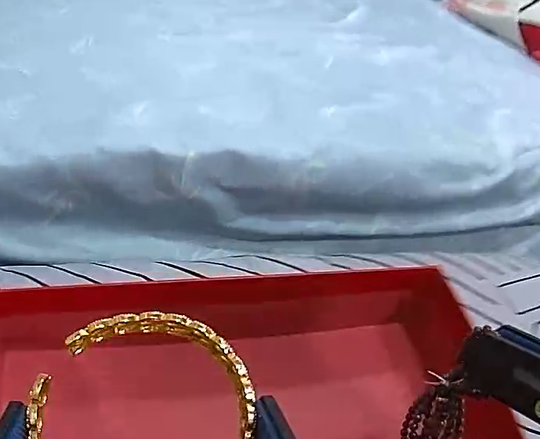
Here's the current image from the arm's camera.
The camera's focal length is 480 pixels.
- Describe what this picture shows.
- A gold bangle with a gap in it appears over an open red box on a striped white cloth, with dark beads at the right and light blue fabric behind.
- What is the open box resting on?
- The open box is resting on a white cloth with dark stripes.
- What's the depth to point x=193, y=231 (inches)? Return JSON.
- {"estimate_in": 14.1}
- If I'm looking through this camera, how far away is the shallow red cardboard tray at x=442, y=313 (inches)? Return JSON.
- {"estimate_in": 10.0}
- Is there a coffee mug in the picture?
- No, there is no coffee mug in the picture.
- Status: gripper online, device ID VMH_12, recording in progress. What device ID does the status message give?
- The device ID is VMH_12.
